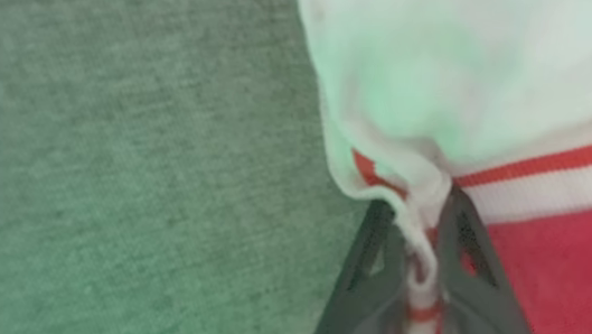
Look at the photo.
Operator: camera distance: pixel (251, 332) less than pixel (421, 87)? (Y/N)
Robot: N.
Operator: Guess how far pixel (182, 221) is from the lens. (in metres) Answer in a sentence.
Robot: In camera coordinates, pixel (182, 221) has a depth of 0.097 m.
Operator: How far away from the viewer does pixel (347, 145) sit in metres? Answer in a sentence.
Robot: Pixel (347, 145) is at a depth of 0.085 m.
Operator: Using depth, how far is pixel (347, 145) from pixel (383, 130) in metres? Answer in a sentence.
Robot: The distance separating pixel (347, 145) and pixel (383, 130) is roughly 0.006 m.
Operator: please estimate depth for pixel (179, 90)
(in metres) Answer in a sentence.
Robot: Pixel (179, 90) has a depth from the camera of 0.087 m.
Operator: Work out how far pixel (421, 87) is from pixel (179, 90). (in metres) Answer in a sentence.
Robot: The actual distance between pixel (421, 87) and pixel (179, 90) is close to 0.036 m.
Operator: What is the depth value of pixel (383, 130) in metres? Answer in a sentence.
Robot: The range from the camera to pixel (383, 130) is 0.085 m.
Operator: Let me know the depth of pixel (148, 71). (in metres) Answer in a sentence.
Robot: The distance between the lens and pixel (148, 71) is 0.086 m.
